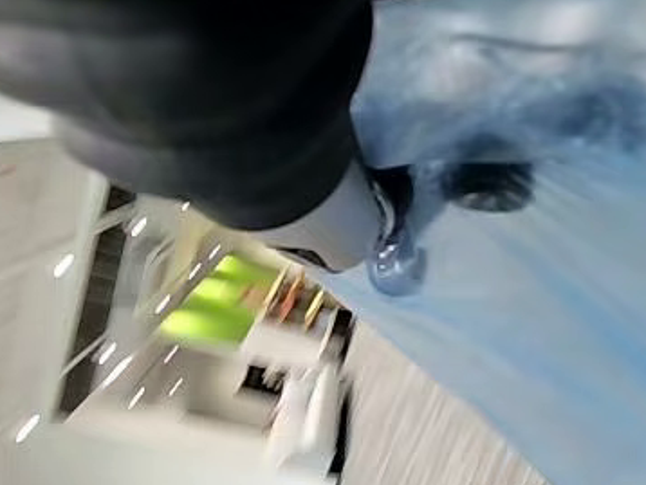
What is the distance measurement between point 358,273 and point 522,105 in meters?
0.064

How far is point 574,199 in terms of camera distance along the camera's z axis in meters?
0.203

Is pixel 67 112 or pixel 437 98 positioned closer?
pixel 67 112

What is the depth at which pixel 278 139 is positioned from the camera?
0.219 ft

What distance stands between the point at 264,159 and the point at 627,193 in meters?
0.191

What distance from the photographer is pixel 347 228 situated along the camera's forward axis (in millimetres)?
101

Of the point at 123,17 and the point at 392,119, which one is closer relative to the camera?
the point at 123,17

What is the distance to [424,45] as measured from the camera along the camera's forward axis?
122 mm

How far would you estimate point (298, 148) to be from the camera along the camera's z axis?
70mm

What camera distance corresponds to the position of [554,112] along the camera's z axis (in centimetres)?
13.0

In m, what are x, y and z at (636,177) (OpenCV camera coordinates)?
(0.096, -0.020, 0.167)

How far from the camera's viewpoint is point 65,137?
75mm

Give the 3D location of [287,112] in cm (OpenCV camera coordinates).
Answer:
(-0.4, -1.5, 6.4)

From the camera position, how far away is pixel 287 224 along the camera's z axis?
0.298ft

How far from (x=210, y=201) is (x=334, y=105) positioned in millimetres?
22

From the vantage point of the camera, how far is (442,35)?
12.2 cm

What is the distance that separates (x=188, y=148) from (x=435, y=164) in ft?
0.253

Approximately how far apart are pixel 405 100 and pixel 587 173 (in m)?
0.066

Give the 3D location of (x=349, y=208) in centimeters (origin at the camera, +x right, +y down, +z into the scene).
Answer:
(0.5, -0.6, 9.7)

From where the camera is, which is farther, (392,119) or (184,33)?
(392,119)
